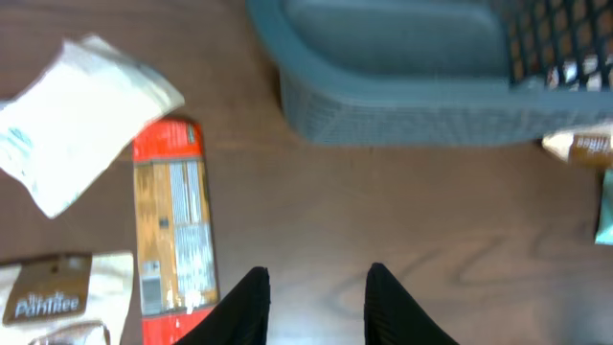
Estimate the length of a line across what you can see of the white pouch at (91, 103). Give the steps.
Actual span ~ 20.1 cm
Opposite edges: (14, 177), (135, 61)
Span in the image = sqrt((135 - 14)**2 + (177 - 61)**2) = 168 px
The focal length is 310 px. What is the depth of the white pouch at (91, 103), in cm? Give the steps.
Distance = focal length * actual span / span in the image = 310 * 20.1 / 168 = 37.1 cm
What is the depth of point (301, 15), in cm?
44.6
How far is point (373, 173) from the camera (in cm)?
45.7
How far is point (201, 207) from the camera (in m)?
0.386
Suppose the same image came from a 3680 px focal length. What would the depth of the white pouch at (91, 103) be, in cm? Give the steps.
Distance = focal length * actual span / span in the image = 3680 * 20.1 / 168 = 440.3 cm
